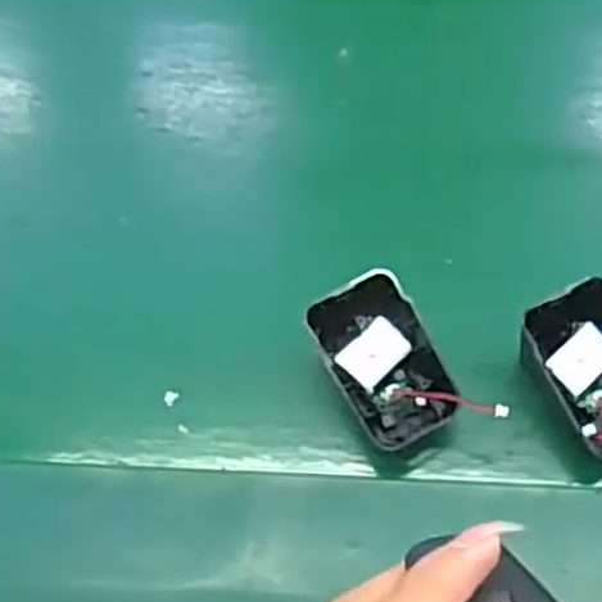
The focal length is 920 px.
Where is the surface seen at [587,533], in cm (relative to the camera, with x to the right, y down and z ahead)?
(11.4, 9.2, 34.7)

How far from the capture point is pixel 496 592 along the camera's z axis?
0.232 meters

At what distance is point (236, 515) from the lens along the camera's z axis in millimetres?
373

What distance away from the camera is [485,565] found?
8.95 inches

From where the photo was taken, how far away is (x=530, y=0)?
657mm

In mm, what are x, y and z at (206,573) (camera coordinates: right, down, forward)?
(-37, 108, 358)

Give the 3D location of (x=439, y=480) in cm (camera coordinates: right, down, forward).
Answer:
(5.8, 7.5, 37.4)

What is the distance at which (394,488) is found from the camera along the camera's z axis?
0.373m

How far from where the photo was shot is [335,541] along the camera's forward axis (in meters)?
0.362

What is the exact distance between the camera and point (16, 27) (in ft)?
1.840

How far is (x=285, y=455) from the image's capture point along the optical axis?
1.287 feet

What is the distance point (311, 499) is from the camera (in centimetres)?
37.1
